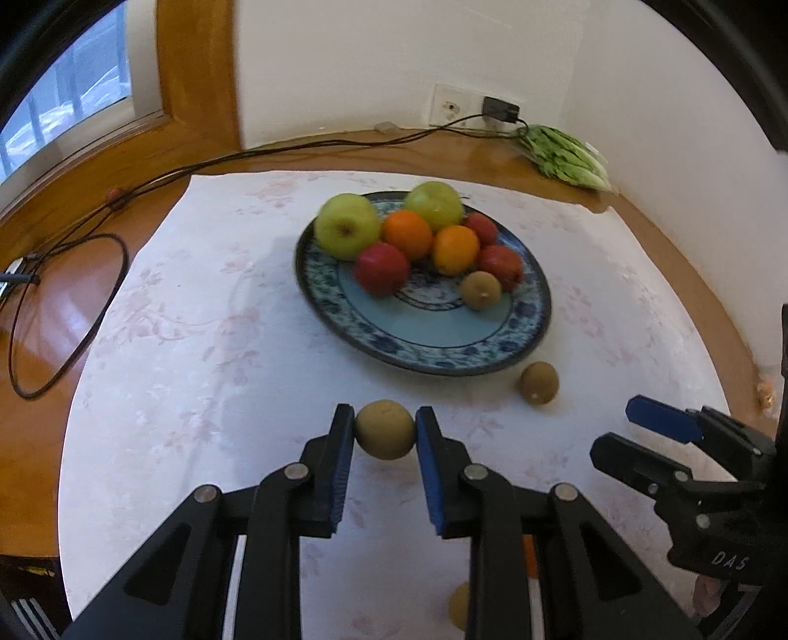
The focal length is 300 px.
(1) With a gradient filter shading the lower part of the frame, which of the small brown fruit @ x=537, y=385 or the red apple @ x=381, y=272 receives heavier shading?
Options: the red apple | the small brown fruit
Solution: the small brown fruit
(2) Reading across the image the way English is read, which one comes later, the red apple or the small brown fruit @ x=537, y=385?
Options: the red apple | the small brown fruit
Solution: the small brown fruit
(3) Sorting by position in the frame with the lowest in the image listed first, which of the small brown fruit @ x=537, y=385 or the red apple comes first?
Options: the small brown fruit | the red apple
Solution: the small brown fruit
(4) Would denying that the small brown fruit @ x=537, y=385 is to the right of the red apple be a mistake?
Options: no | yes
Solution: yes
